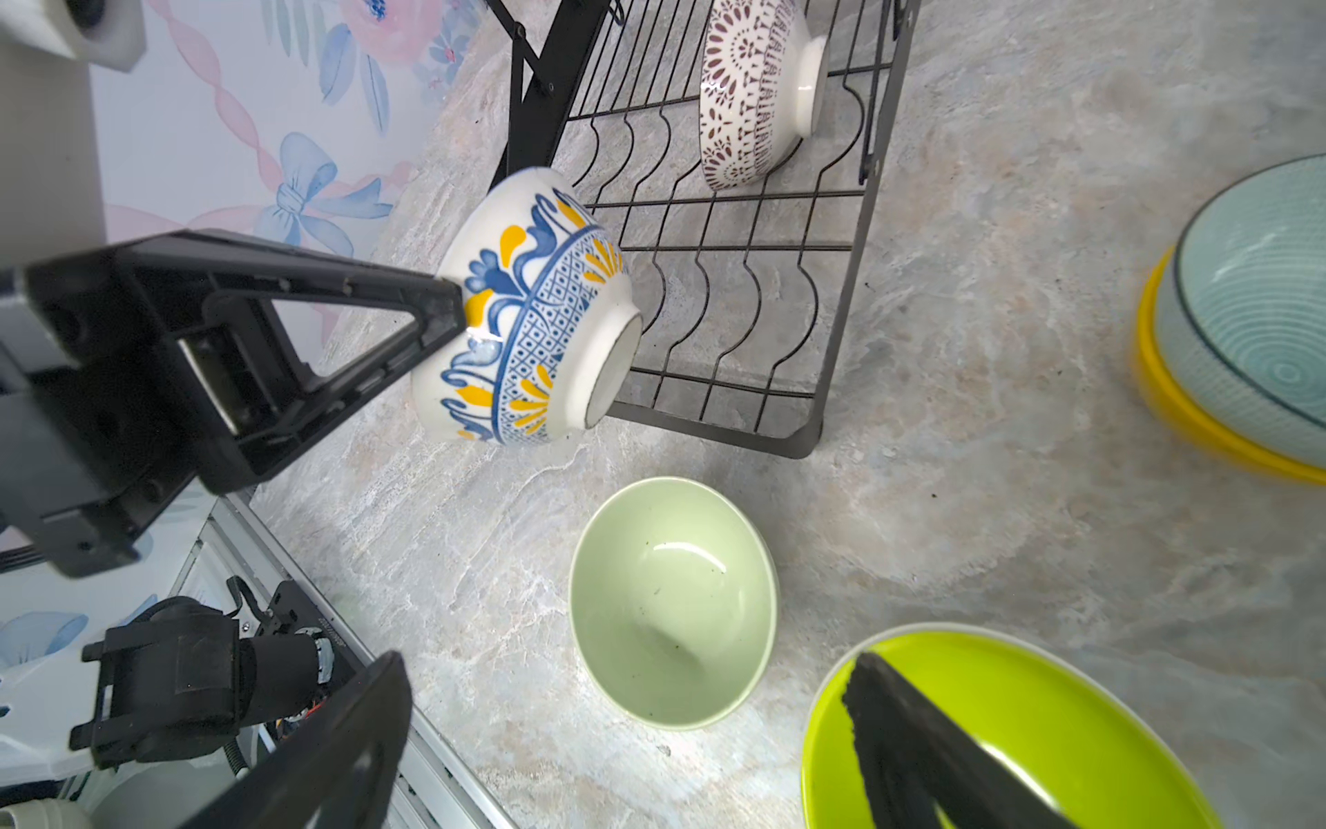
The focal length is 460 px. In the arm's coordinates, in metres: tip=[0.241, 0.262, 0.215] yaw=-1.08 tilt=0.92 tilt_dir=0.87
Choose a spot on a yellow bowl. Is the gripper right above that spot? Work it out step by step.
Yellow bowl: pixel (1167, 398)
Where the gripper would land: (794, 633)
Offset right in the image ~ 0.160 m
Offset up in the image ~ 0.086 m
Image right, in the arm's axes = (cos(yaw), sin(yaw)) = (cos(-1.08), sin(-1.08)) = (0.471, -0.882)
Image up, in the arm's axes = (-sin(yaw), cos(yaw)) = (0.882, 0.471)
Move = offset right * image right + offset up * image up = 0.160 * (0.471, -0.882) + 0.086 * (0.882, 0.471) = (0.151, -0.101) m
Goal = tip + move = (0.241, 0.262) + (0.151, -0.101) = (0.392, 0.161) m
Length of the move = sqrt(0.151**2 + (-0.101)**2) = 0.182 m
Lined up (within 0.02 m)? 0.182 >= 0.02, so no
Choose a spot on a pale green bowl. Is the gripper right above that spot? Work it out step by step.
Pale green bowl: pixel (674, 579)
Where the gripper would land: (794, 633)
Offset right in the image ~ -0.070 m
Offset up in the image ~ 0.028 m
Image right, in the arm's axes = (cos(yaw), sin(yaw)) = (cos(-1.08), sin(-1.08)) = (0.471, -0.882)
Image up, in the arm's axes = (-sin(yaw), cos(yaw)) = (0.882, 0.471)
Move = offset right * image right + offset up * image up = -0.070 * (0.471, -0.882) + 0.028 * (0.882, 0.471) = (-0.008, 0.075) m
Goal = tip + move = (0.241, 0.262) + (-0.008, 0.075) = (0.233, 0.337) m
Length of the move = sqrt((-0.008)**2 + 0.075**2) = 0.075 m
Lined up (within 0.02 m)? 0.075 >= 0.02, so no
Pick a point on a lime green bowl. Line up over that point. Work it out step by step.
Lime green bowl: pixel (1084, 752)
Where the gripper would land: (794, 633)
Offset right in the image ~ 0.104 m
Offset up in the image ~ -0.031 m
Image right, in the arm's axes = (cos(yaw), sin(yaw)) = (cos(-1.08), sin(-1.08)) = (0.471, -0.882)
Image up, in the arm's axes = (-sin(yaw), cos(yaw)) = (0.882, 0.471)
Move = offset right * image right + offset up * image up = 0.104 * (0.471, -0.882) + (-0.031) * (0.882, 0.471) = (0.022, -0.106) m
Goal = tip + move = (0.241, 0.262) + (0.022, -0.106) = (0.263, 0.156) m
Length of the move = sqrt(0.022**2 + (-0.106)**2) = 0.108 m
Lined up already (within 0.02 m)? 0.108 >= 0.02, so no
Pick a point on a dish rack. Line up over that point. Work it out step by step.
Dish rack: pixel (743, 260)
Where the gripper would land: (794, 633)
Offset right in the image ~ -0.006 m
Offset up in the image ~ 0.233 m
Image right, in the arm's axes = (cos(yaw), sin(yaw)) = (cos(-1.08), sin(-1.08)) = (0.471, -0.882)
Image up, in the arm's axes = (-sin(yaw), cos(yaw)) = (0.882, 0.471)
Move = offset right * image right + offset up * image up = -0.006 * (0.471, -0.882) + 0.233 * (0.882, 0.471) = (0.203, 0.115) m
Goal = tip + move = (0.241, 0.262) + (0.203, 0.115) = (0.444, 0.377) m
Length of the move = sqrt(0.203**2 + 0.115**2) = 0.233 m
Lined up already (within 0.02 m)? 0.233 >= 0.02, so no
